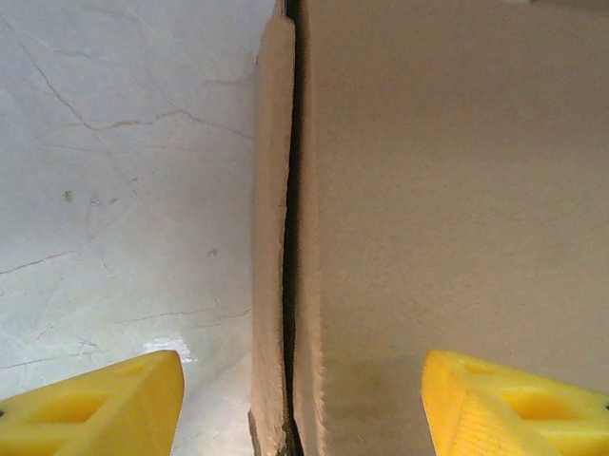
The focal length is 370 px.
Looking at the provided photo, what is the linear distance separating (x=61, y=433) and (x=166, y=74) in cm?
13.1

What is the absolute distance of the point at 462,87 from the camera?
16.9 cm

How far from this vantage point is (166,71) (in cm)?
14.8

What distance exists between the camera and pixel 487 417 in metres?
0.065

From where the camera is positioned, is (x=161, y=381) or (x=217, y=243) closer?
(x=161, y=381)

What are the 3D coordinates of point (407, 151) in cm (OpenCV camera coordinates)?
(4.8, -3.4, 16.4)

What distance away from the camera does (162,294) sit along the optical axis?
161 mm

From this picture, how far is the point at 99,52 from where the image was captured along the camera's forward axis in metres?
0.141

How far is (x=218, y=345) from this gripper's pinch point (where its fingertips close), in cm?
8.9

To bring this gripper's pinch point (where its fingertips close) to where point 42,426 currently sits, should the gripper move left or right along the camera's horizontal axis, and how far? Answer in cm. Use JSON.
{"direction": "left", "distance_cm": 4.3}

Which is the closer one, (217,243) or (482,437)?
(482,437)

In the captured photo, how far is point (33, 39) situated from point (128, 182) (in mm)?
60

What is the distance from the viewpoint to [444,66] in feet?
0.542

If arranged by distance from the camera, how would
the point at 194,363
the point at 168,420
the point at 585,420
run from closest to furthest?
the point at 585,420
the point at 168,420
the point at 194,363

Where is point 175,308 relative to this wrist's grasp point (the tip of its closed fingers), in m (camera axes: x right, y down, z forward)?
(-0.055, 0.000, 0.071)

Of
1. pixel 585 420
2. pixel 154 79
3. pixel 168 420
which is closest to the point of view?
pixel 585 420

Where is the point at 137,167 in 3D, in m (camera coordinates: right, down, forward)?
(-0.065, -0.025, 0.151)

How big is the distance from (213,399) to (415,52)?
182 millimetres

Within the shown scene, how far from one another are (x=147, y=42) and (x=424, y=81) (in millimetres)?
116

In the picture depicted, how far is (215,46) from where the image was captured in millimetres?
151

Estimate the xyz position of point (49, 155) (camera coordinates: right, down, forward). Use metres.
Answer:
(-0.096, -0.028, 0.142)

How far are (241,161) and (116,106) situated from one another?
5.3 centimetres

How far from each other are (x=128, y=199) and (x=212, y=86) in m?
0.057

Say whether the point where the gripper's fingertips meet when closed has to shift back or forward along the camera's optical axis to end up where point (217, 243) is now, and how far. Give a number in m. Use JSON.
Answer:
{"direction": "forward", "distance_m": 0.071}

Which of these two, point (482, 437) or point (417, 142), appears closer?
point (482, 437)

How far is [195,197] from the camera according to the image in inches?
6.24

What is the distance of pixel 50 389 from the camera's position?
70mm
